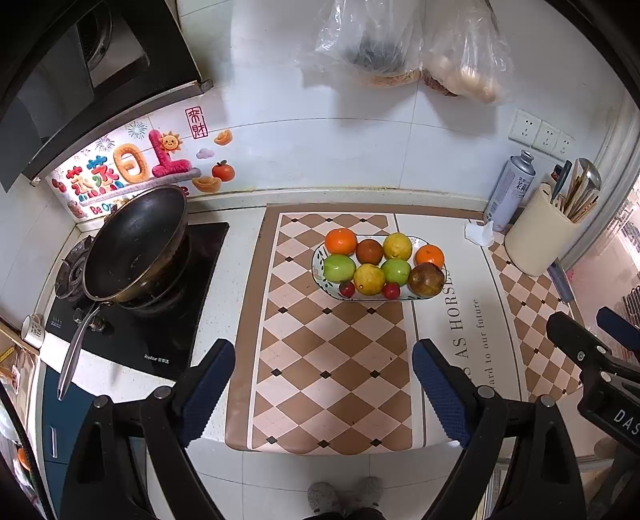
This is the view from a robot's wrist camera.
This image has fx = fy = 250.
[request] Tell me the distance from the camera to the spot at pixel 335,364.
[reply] 40.2 cm
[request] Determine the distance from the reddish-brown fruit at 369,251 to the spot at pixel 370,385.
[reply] 24.8 cm
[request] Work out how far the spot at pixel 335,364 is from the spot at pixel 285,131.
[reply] 48.3 cm
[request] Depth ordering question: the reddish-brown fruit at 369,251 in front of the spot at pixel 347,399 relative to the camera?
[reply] no
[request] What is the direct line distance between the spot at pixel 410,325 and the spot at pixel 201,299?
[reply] 42.9 cm
